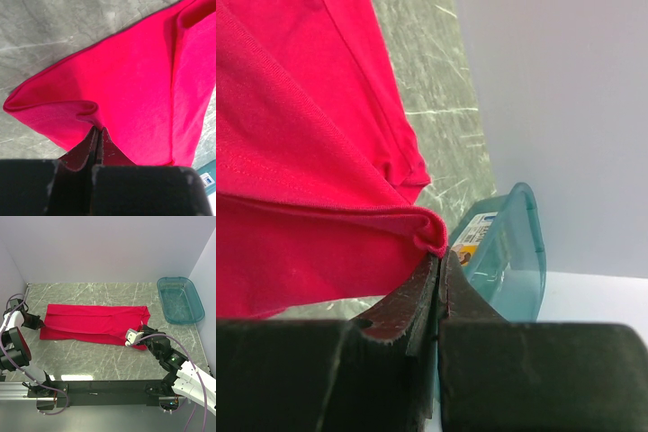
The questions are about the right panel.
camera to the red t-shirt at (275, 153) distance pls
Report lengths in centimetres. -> Approx. 23.9 centimetres.
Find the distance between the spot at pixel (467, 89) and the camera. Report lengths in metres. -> Approx. 0.588 metres.
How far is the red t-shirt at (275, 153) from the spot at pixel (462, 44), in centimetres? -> Approx. 43.8 centimetres.
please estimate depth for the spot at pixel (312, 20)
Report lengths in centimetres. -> Approx. 31.8 centimetres.
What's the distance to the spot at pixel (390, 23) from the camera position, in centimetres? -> Approx. 42.0 centimetres.
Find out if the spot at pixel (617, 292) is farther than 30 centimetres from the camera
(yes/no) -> Yes.
